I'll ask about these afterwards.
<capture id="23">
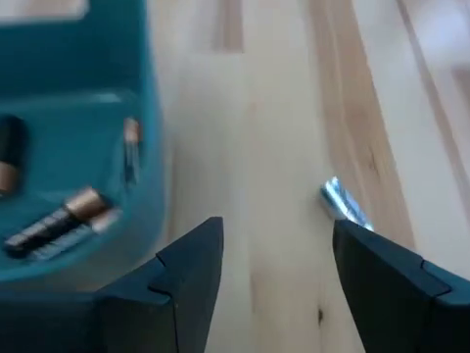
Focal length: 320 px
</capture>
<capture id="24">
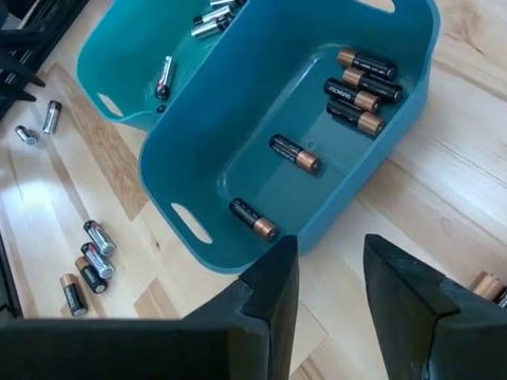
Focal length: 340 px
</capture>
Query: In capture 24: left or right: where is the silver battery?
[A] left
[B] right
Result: A
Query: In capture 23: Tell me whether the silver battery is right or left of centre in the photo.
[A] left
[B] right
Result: B
